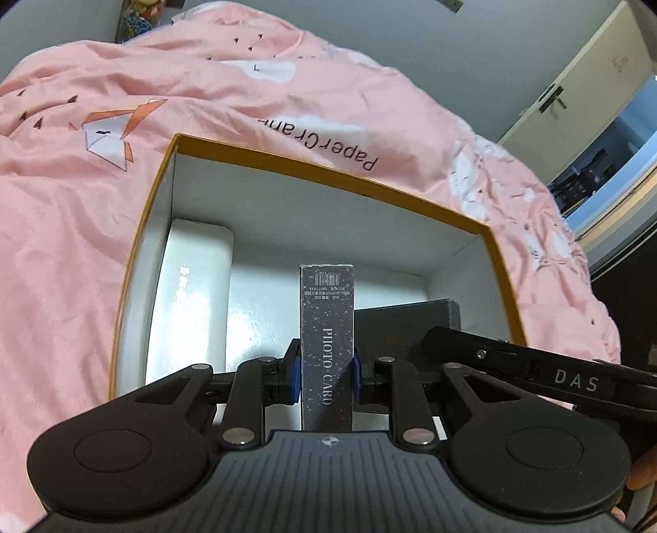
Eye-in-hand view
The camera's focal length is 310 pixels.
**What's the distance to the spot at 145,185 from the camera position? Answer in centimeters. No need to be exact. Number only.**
22

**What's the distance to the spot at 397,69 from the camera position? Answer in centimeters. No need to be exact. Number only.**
154

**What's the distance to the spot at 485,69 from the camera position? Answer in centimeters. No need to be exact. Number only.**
144

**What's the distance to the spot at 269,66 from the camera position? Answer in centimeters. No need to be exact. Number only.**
42

